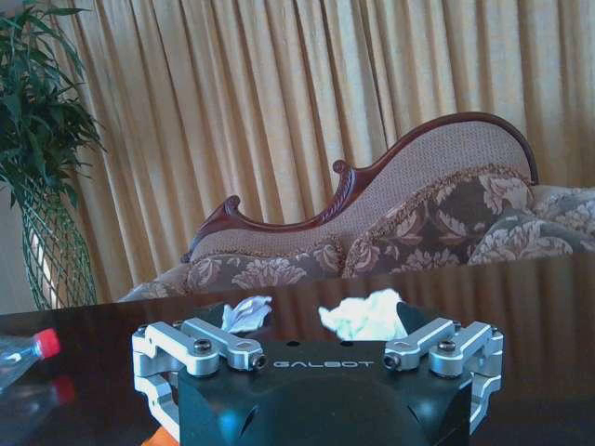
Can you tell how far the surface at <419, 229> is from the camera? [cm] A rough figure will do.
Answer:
138
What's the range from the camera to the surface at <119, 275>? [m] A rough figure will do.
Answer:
2.64
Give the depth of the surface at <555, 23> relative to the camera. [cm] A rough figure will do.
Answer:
187
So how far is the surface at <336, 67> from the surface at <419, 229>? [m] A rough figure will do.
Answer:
1.20
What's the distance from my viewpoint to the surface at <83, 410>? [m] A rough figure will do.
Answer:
0.34
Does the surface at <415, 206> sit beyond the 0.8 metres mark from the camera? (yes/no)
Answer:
Yes.
